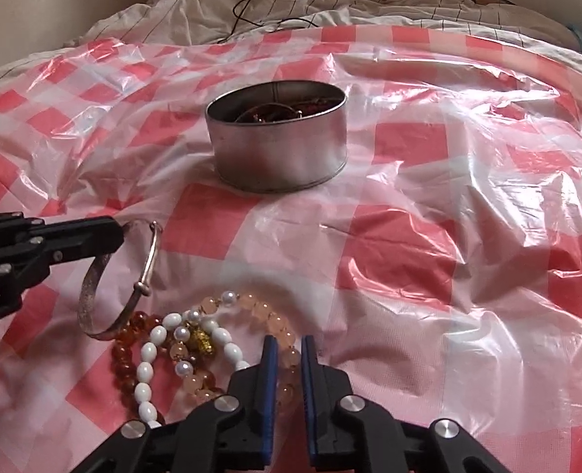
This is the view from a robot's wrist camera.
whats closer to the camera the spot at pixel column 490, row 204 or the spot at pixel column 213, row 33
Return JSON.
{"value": "spot at pixel column 490, row 204"}
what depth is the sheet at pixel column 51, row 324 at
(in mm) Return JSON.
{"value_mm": 145}
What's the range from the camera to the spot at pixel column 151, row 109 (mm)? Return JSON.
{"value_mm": 285}
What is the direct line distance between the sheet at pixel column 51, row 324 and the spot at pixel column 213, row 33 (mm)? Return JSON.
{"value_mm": 710}
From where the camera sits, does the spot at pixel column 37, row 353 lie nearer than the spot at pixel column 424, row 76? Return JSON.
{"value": true}
